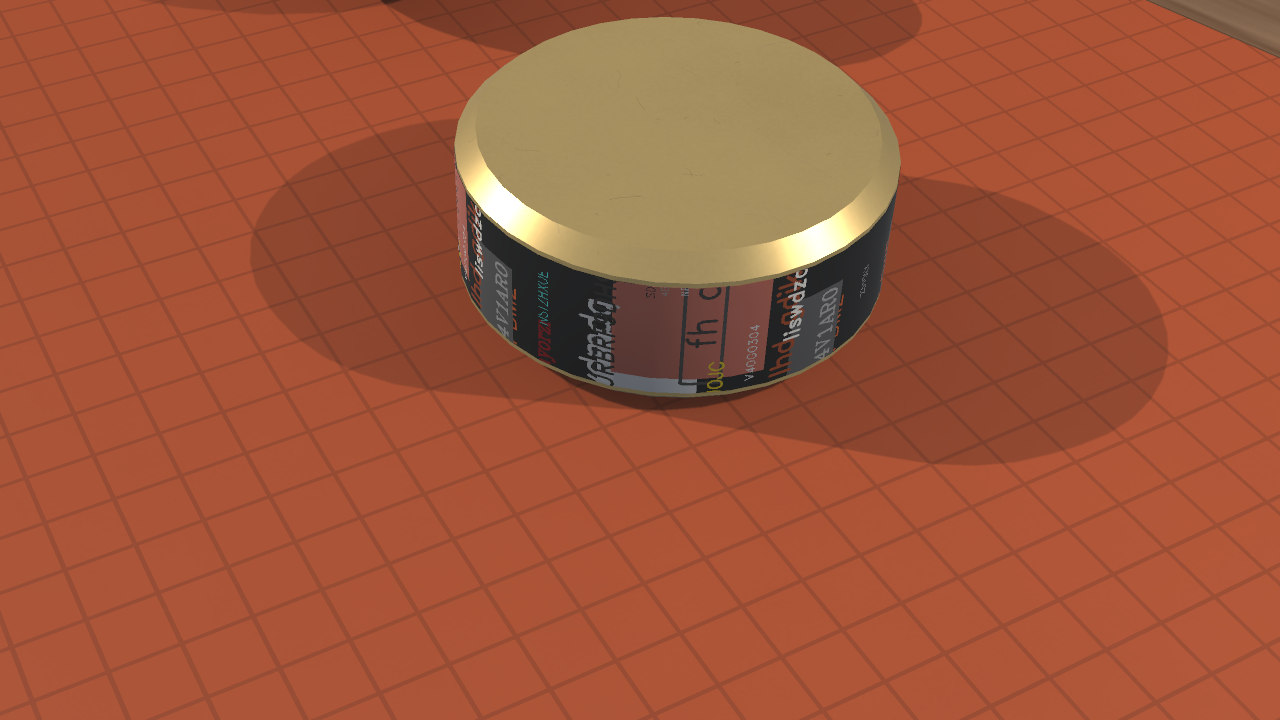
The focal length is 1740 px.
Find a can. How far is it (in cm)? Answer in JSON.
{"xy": [674, 205], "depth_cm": 31.1}
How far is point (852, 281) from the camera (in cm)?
32.0
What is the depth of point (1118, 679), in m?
0.280
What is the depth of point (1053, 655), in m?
0.283
